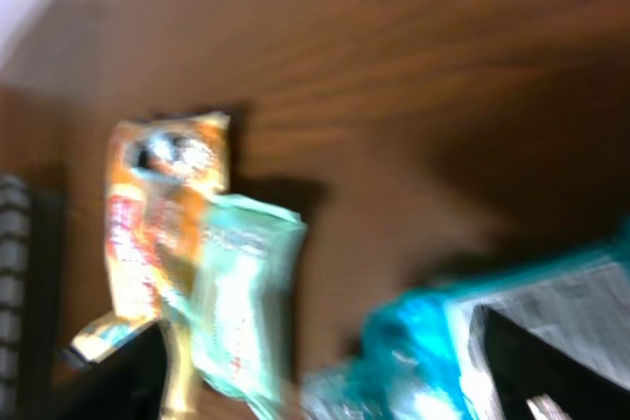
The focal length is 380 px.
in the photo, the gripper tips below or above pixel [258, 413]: Above
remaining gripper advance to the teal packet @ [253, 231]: 10 cm
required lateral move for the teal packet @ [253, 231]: Left
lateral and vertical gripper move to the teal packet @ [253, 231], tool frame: Left 3 cm; down 2 cm
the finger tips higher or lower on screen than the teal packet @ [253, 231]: Lower
